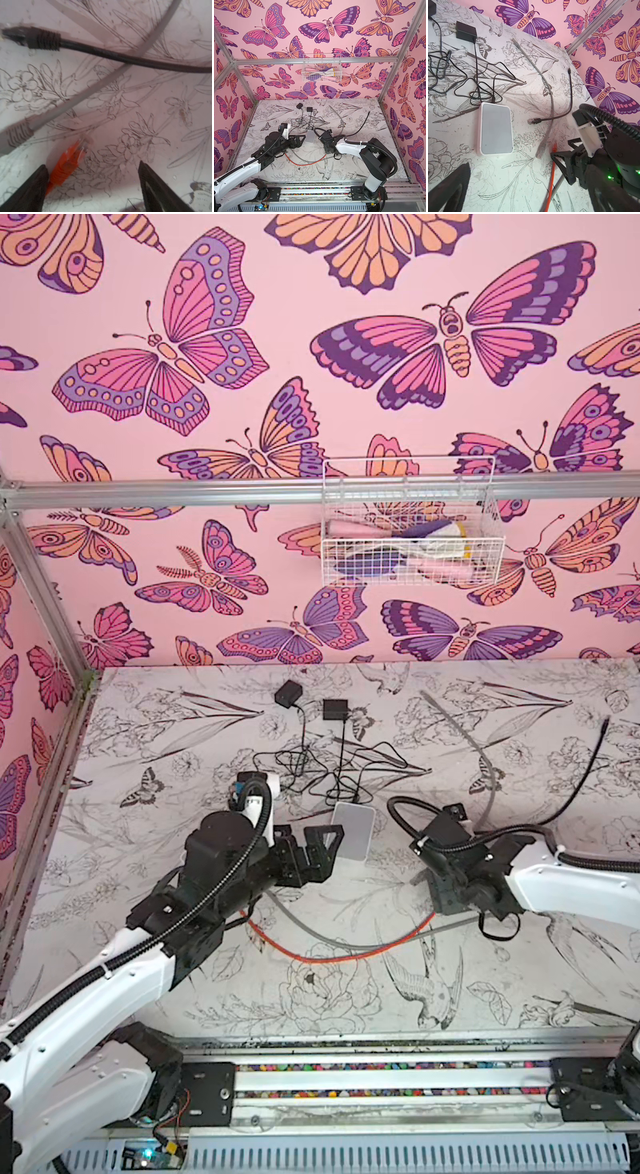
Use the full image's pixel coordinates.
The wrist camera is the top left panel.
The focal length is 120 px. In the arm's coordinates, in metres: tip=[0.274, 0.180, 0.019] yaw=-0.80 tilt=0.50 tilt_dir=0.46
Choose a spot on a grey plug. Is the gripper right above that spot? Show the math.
Grey plug: at (0, 145)
Spot straight below the gripper: (90, 164)
Error right in the picture: about -0.068 m
Error up in the picture: about 0.020 m
Picture right, in the arm's axes = (cos(yaw), sin(yaw)) = (cos(-0.80), sin(-0.80)) = (0.697, -0.717)
Picture up, in the arm's axes = (-sin(yaw), cos(yaw)) = (0.717, 0.697)
Move = error right * picture right + error up * picture up = -0.068 * (0.697, -0.717) + 0.020 * (0.717, 0.697) = (-0.033, 0.063) m
Target = tip + move = (0.274, 0.180) + (-0.033, 0.063) = (0.241, 0.243) m
Length of the move = sqrt((-0.033)^2 + 0.063^2) = 0.071 m
Lined up (within 0.02 m)? 0.071 >= 0.02, so no
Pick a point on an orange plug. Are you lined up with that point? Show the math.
Orange plug: at (72, 163)
Spot straight below the gripper: (90, 164)
Error right in the picture: about -0.016 m
Error up in the picture: about 0.005 m
Picture right, in the arm's axes = (cos(yaw), sin(yaw)) = (cos(-0.80), sin(-0.80)) = (0.697, -0.717)
Picture up, in the arm's axes = (-sin(yaw), cos(yaw)) = (0.717, 0.697)
Move = error right * picture right + error up * picture up = -0.016 * (0.697, -0.717) + 0.005 * (0.717, 0.697) = (-0.008, 0.015) m
Target = tip + move = (0.274, 0.180) + (-0.008, 0.015) = (0.266, 0.195) m
Length of the move = sqrt((-0.008)^2 + 0.015^2) = 0.017 m
Lined up (within 0.02 m)? 0.017 < 0.02, so yes
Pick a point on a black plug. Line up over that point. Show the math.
Black plug: at (30, 37)
Spot straight below the gripper: (90, 164)
Error right in the picture: about -0.044 m
Error up in the picture: about 0.093 m
Picture right, in the arm's axes = (cos(yaw), sin(yaw)) = (cos(-0.80), sin(-0.80)) = (0.697, -0.717)
Picture up, in the arm's axes = (-sin(yaw), cos(yaw)) = (0.717, 0.697)
Move = error right * picture right + error up * picture up = -0.044 * (0.697, -0.717) + 0.093 * (0.717, 0.697) = (0.036, 0.096) m
Target = tip + move = (0.274, 0.180) + (0.036, 0.096) = (0.310, 0.276) m
Length of the move = sqrt(0.036^2 + 0.096^2) = 0.103 m
Already lined up (within 0.02 m)? 0.103 >= 0.02, so no
